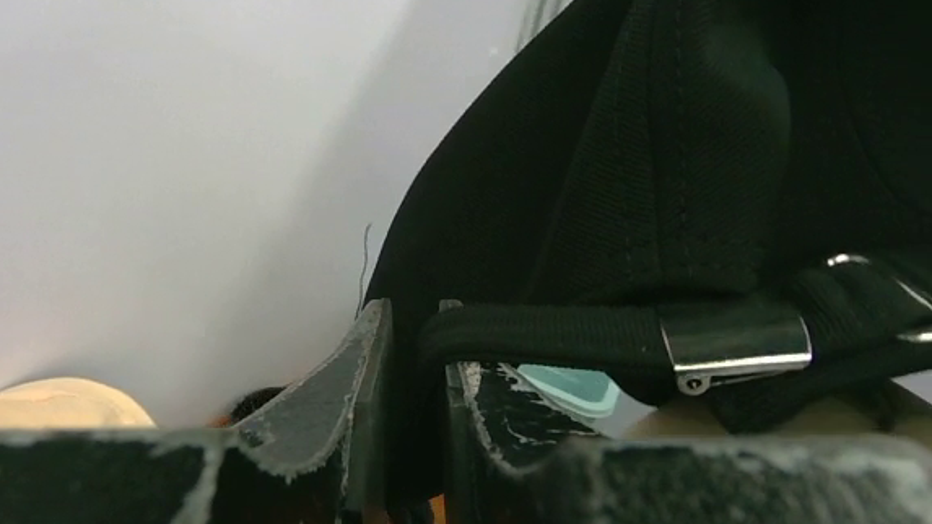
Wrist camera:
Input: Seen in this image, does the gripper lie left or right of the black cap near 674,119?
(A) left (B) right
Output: A
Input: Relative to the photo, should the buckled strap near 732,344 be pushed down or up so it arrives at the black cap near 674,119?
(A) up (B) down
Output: A
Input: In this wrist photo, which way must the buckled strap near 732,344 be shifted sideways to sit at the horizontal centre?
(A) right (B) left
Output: B
